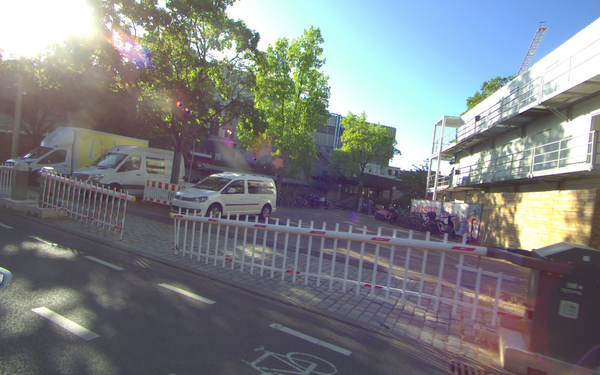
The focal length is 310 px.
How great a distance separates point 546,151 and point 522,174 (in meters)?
1.64

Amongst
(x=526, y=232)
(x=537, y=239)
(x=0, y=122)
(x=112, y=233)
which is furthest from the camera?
(x=0, y=122)

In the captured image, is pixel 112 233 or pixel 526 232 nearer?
pixel 112 233

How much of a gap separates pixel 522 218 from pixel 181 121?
612 inches

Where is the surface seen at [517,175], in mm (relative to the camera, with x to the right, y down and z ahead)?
(9183, -832, 13134)

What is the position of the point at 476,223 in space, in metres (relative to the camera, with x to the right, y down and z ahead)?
(9.11, 1.39, 16.04)

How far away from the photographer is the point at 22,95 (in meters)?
21.3

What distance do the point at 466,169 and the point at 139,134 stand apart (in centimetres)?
2738

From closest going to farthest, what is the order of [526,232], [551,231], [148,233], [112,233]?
1. [112,233]
2. [148,233]
3. [551,231]
4. [526,232]

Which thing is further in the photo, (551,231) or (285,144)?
(285,144)

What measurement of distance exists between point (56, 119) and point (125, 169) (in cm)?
1318

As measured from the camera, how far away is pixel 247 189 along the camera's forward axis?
12373 millimetres

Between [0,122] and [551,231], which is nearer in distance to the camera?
[551,231]

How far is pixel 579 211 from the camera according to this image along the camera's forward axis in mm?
8824

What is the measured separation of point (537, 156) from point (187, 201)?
14.8m

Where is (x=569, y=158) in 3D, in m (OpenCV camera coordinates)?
(8.83, -1.17, 10.13)

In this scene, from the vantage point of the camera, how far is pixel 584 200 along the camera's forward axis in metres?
8.69

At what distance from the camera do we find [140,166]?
1477cm

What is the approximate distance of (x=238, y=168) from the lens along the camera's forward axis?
40.3 m

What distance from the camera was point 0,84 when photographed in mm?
17605

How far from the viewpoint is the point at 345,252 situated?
8.62m

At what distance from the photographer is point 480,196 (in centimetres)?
1634

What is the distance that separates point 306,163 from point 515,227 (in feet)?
59.7
